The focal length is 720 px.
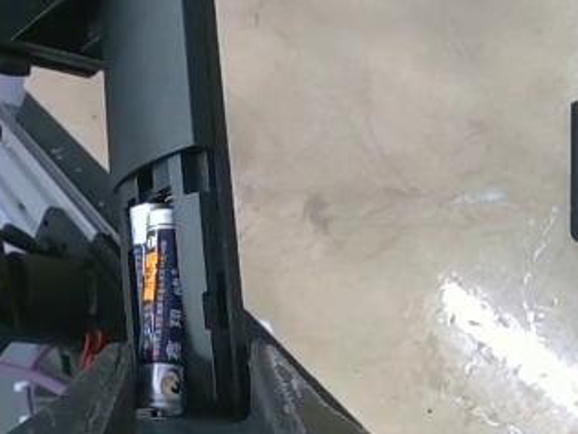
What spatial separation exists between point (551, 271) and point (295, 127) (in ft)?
0.55

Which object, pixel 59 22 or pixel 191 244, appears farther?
pixel 59 22

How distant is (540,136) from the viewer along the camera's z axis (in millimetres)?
310

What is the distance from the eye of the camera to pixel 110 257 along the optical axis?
50.2cm

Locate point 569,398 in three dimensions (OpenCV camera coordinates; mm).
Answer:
(106, 69, 281)

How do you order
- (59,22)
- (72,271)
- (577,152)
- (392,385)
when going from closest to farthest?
(59,22), (577,152), (392,385), (72,271)

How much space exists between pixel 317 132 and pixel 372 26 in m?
0.06

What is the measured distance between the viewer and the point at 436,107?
1.141ft

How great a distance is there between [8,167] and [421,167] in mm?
446

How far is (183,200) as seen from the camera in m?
0.15

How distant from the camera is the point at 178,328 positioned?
5.75 inches

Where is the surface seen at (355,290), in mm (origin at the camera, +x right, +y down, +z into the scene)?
(32, 36, 359)

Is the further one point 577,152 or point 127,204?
point 577,152

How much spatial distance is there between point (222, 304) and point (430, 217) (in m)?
0.21

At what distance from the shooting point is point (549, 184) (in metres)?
0.30

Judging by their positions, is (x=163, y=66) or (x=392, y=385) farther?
(x=392, y=385)

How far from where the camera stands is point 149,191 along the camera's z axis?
0.16 meters

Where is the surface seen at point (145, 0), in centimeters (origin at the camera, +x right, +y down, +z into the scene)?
(-3.2, -4.8, 16.1)

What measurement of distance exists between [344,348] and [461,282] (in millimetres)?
69

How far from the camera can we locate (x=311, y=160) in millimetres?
394

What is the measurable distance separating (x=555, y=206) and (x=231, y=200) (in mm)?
190

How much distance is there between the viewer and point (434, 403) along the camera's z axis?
31.9cm

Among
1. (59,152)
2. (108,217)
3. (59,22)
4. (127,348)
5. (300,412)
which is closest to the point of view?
(300,412)
